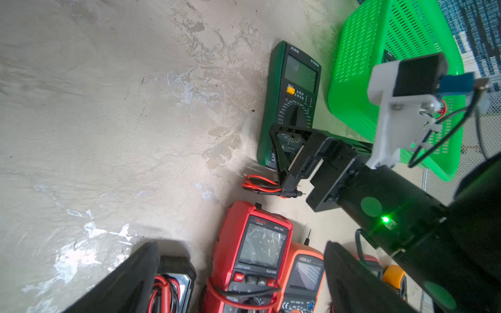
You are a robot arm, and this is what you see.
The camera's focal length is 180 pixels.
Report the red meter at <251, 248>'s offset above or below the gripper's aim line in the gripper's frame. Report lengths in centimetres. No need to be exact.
9 centimeters down

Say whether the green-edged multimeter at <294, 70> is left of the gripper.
no

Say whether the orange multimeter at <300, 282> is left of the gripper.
no

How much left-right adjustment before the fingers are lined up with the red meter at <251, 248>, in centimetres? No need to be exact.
1 centimeter to the right

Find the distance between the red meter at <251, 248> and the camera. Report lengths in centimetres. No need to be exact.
19 centimeters

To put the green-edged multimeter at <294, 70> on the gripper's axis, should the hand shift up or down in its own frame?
up

